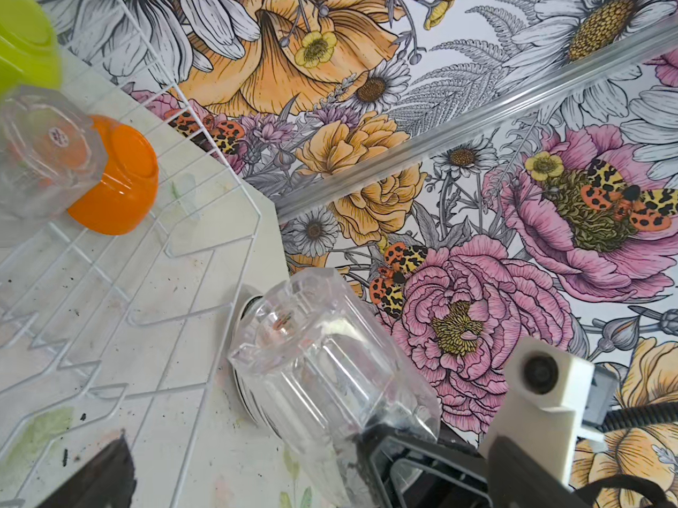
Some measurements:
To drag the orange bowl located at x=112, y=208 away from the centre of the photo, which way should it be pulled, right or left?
left
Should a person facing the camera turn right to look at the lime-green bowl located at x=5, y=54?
yes
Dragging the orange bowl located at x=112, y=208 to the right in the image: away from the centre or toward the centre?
toward the centre
